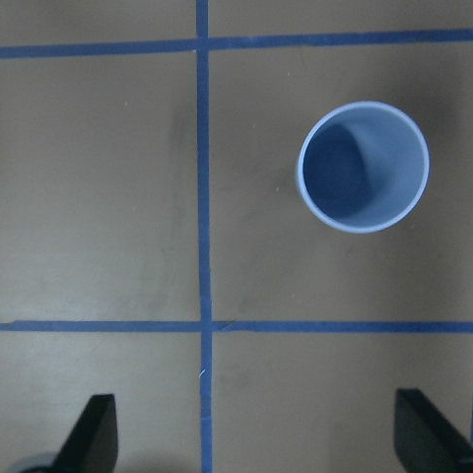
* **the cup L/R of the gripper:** right
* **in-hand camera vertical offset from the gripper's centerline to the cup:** up by 91 millimeters
